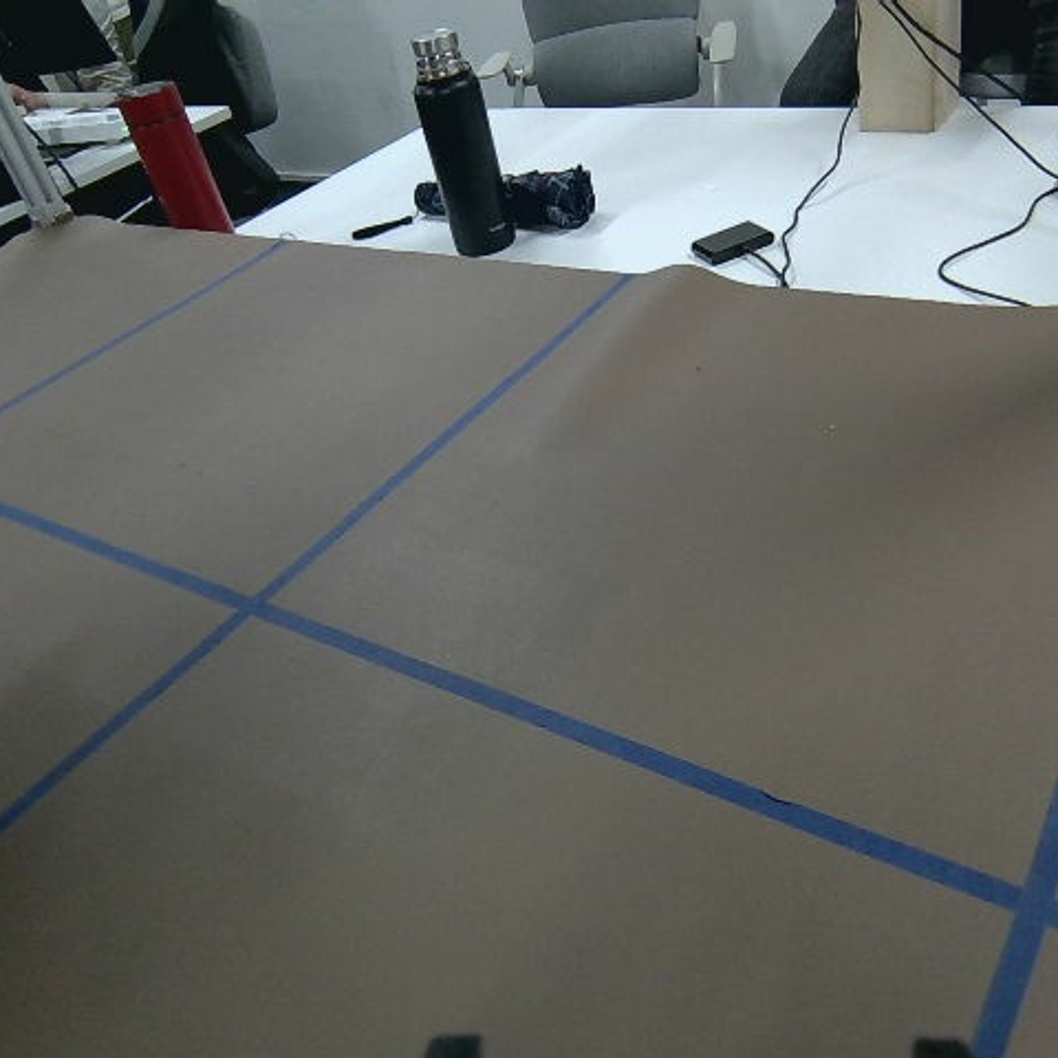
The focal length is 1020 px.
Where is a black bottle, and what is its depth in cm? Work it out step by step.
Position in the image: (448, 100)
Edges: (430, 150), (490, 134)
Apparent span = √((490 - 430)² + (150 - 134)²) = 62 px
Real span ≈ 6.6 cm
Depth = focal length · real span / apparent span = 1020 · 6.6 / 62 = 108.6 cm
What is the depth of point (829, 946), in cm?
34.2
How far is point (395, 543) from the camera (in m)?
0.569
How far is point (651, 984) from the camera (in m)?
0.344
